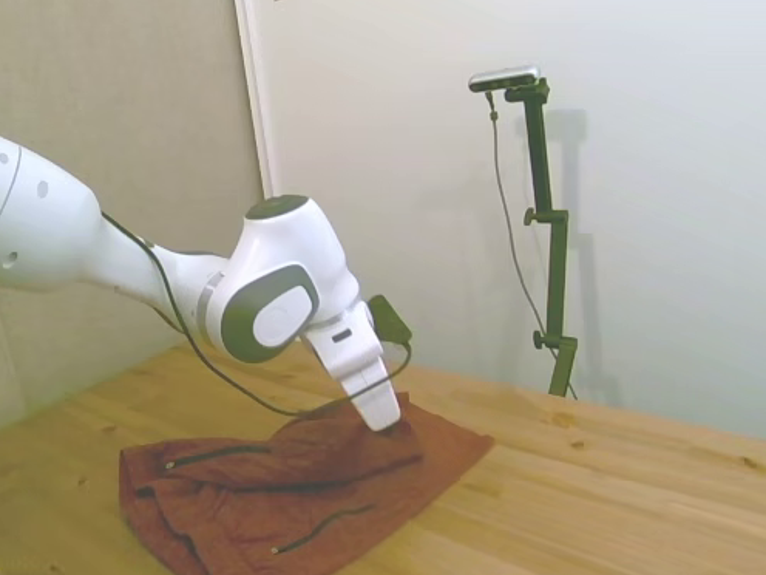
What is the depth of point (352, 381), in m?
0.629
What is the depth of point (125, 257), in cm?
60.6
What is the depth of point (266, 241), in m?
0.596
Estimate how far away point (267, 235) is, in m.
0.597
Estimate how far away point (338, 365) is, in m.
0.621
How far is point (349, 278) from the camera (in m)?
0.660
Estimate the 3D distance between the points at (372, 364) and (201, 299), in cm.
19.0
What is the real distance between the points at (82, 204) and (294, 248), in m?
0.211
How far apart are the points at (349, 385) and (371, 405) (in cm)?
3.2
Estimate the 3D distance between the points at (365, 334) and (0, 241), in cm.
35.7
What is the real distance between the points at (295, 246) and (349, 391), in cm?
16.2
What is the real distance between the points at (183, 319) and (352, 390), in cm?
19.4
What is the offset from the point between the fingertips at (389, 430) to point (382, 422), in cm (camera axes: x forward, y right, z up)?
-13.8, -2.6, 4.8
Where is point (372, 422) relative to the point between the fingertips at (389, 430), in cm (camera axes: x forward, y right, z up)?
-14.1, -3.6, 4.8
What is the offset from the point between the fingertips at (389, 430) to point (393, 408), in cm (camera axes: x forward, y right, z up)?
-14.1, -1.5, 6.3
